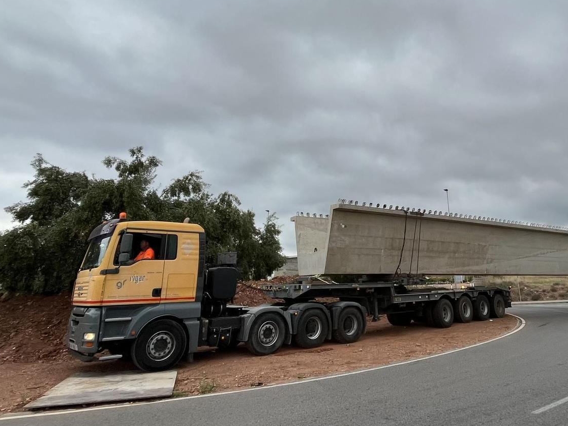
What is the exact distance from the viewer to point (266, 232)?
3583cm

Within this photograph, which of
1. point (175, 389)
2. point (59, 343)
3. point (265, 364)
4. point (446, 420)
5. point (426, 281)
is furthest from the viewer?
point (426, 281)

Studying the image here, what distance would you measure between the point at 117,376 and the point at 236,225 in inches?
615

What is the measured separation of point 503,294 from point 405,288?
20.8 feet

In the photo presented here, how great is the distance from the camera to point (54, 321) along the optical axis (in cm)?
1797

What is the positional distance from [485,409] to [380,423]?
60.5 inches

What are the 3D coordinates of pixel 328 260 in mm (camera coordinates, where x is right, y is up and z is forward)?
(1806, -1784, 18367)

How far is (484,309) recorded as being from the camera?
21254mm

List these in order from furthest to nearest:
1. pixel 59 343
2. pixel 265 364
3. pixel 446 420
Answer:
1. pixel 59 343
2. pixel 265 364
3. pixel 446 420

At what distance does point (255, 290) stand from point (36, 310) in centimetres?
947

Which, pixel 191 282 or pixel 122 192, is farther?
pixel 122 192

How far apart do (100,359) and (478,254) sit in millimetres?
17039

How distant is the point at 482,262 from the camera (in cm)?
2315

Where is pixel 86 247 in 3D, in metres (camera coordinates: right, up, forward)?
(-7.07, -1.17, 19.46)

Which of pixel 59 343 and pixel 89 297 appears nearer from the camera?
pixel 89 297

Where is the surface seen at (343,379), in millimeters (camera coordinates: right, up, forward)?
(1246, -3233, 9758)

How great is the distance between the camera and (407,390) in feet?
27.1

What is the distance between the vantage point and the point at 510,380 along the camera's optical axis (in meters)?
8.39

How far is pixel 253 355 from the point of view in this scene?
1352 cm

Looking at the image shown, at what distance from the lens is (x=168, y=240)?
1224cm

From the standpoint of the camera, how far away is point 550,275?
2500 centimetres

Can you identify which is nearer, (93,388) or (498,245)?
(93,388)

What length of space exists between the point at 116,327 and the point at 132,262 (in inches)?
54.1
